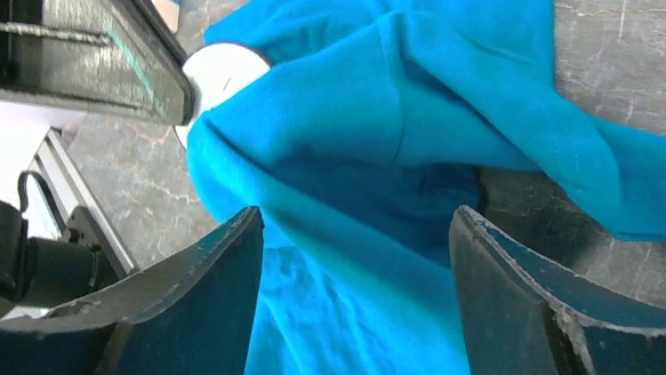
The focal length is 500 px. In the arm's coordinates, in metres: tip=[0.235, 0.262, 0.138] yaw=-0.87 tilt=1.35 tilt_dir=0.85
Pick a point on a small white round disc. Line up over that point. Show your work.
Small white round disc: pixel (219, 72)
Going straight down, the gripper lands at: (508, 279)
Gap right in the picture: about -0.027 m
Gap up in the picture: about 0.042 m
Picture right, in the arm's axes = (cos(yaw), sin(yaw)) = (cos(-0.87), sin(-0.87)) = (0.645, -0.764)
Picture up, in the arm's axes = (-sin(yaw), cos(yaw)) = (0.764, 0.645)
Move = gap right * picture right + gap up * picture up = -0.027 * (0.645, -0.764) + 0.042 * (0.764, 0.645) = (0.015, 0.048) m
New position = tip + move = (0.235, 0.262) + (0.015, 0.048) = (0.250, 0.310) m
Length of the move = sqrt(0.015^2 + 0.048^2) = 0.050 m
Already lined up (within 0.02 m)? 0.050 >= 0.02, so no
